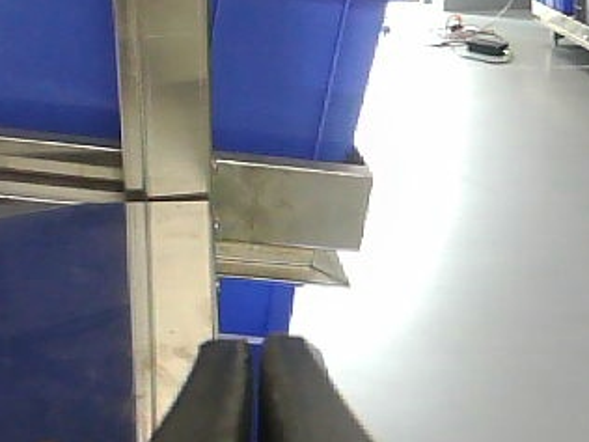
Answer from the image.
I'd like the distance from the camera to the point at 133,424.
The z-distance from the camera to the point at 133,424 is 40.9 centimetres.
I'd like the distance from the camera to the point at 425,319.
The z-distance from the camera to the point at 425,319 is 222.4 centimetres.
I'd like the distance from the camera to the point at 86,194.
The z-distance from the camera to the point at 86,194 is 67.7 centimetres.
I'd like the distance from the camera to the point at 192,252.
The z-distance from the camera to the point at 192,252 is 57.8 centimetres.
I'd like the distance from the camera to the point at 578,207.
The z-distance from the camera to the point at 578,207 is 282.8 centimetres.
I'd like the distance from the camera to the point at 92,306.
The z-distance from the camera to the point at 92,306 is 50.8 centimetres.
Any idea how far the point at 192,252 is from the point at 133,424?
The real-world distance between the point at 192,252 and the point at 133,424 is approximately 18.3 centimetres.
